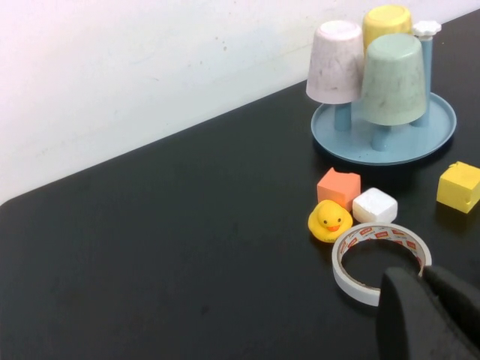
Treating the image as a 2D array with row 0 at the bottom, is the mint-green cup in a lower-numbered row than the white cube at (x=373, y=206)?
=> no
Cutting away the image from the top down, is the white cube at (x=373, y=206) gone before the tape roll?
=> yes
